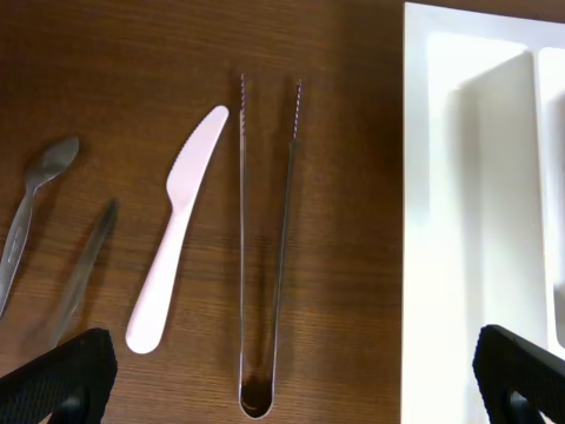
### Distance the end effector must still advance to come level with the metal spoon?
about 147 mm

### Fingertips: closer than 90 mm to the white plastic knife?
no

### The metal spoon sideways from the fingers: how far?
177 mm left

